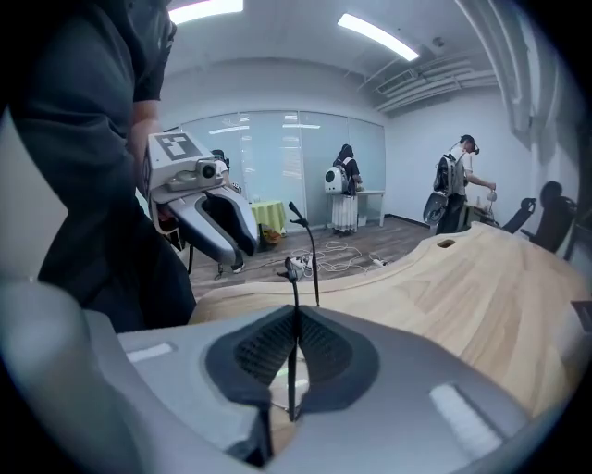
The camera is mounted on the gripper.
depth gap the spot at pixel [322, 129] vs the spot at pixel [215, 186] ... 210.1 cm
direct distance the spot at pixel [240, 197]–the spot at pixel [394, 260] ... 192.8 cm
camera-to-spot at pixel [233, 244] distance ... 13.1 cm
the spot at pixel [394, 260] distance from lens ... 154.9 cm
measured depth of the spot at pixel [379, 312] ... 17.3 cm
depth reading for the spot at pixel [240, 197] ... 18.7 cm
the spot at pixel [192, 171] depth value ... 14.5 cm
